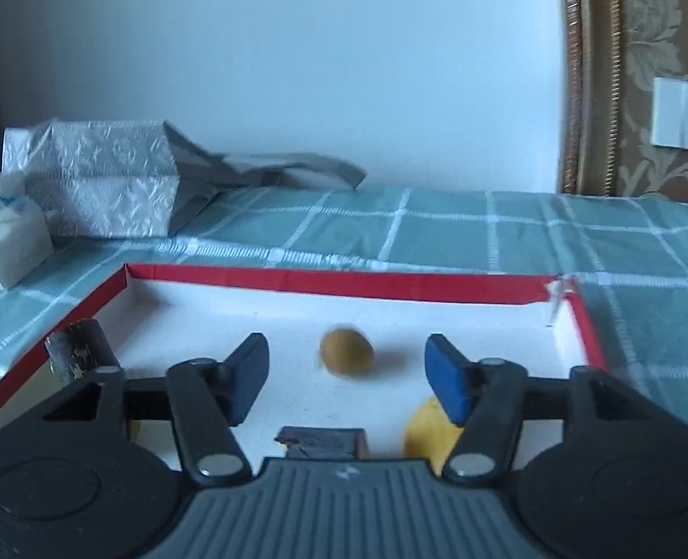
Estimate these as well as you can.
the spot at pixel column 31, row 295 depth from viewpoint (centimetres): 33.7
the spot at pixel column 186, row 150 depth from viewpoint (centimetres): 41.0
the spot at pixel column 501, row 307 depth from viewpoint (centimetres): 25.9
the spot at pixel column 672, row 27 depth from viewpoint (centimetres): 34.9
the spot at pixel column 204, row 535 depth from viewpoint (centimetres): 4.5
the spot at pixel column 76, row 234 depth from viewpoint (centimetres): 41.9
